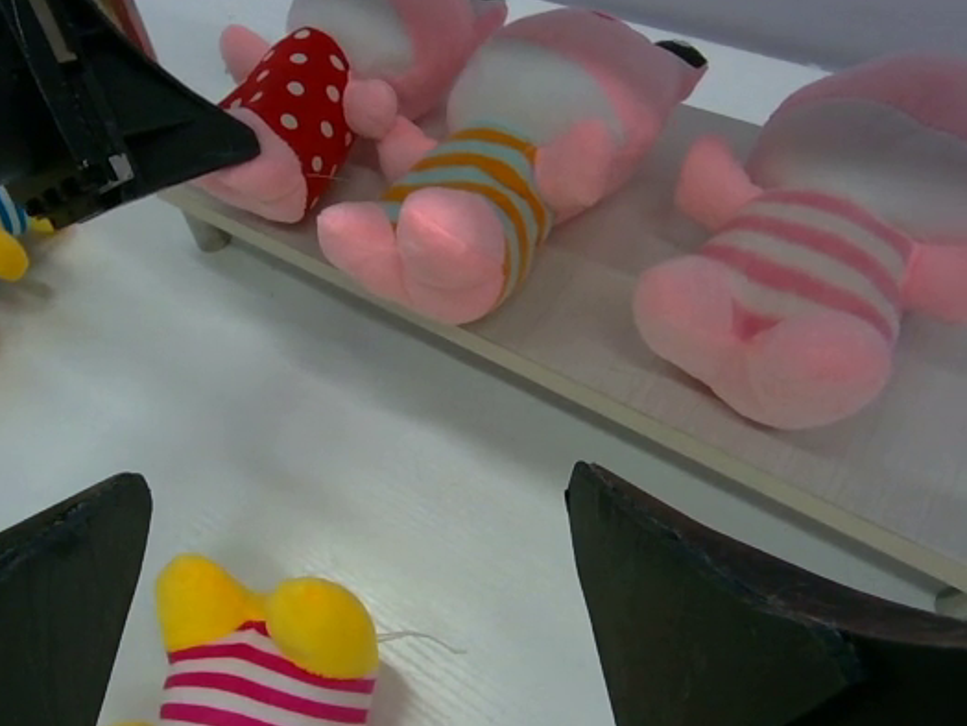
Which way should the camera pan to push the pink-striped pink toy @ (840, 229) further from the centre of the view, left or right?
left

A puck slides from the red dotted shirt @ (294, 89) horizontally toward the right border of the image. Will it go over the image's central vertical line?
yes

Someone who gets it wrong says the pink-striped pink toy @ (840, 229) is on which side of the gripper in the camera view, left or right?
left

